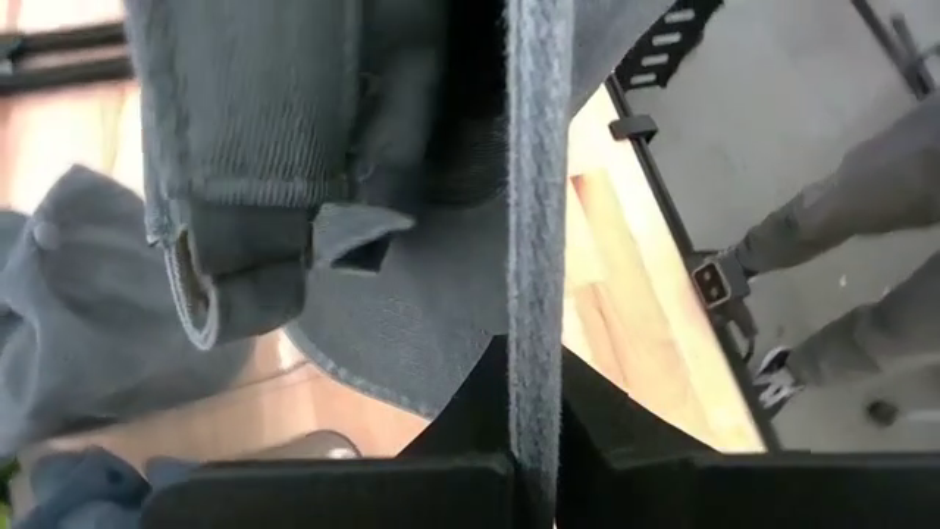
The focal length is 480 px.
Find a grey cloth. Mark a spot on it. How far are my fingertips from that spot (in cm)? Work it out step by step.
Where the fingertips would meet: pixel (517, 352), depth: about 11.0 cm
Grey cloth: pixel (103, 365), depth: about 29.0 cm
Forward = object depth - fingertip depth = 29.0 - 11.0 = 18.0 cm
Right of the fingertips: about -23.8 cm
Down from the fingertips: about 4.0 cm
Distance = sqrt(forward^2 + right^2 + down^2) = sqrt(18.0^2 + (-23.8)^2 + 4.0^2) = 30.1 cm
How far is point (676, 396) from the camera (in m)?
0.48
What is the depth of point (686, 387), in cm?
48.2
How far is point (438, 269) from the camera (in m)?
0.15
